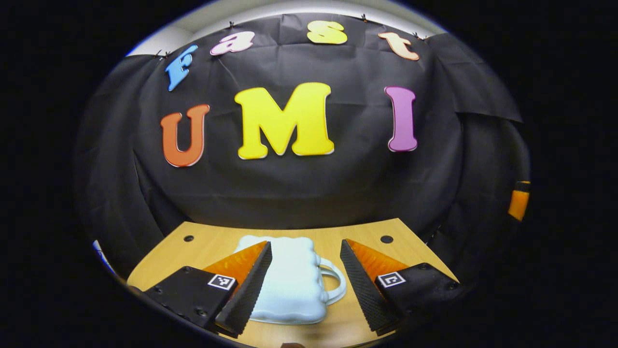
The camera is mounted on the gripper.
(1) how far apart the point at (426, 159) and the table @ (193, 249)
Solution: About 1032 millimetres apart.
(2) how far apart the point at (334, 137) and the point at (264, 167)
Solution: About 262 millimetres apart.
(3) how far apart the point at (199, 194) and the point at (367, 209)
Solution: About 694 millimetres apart.
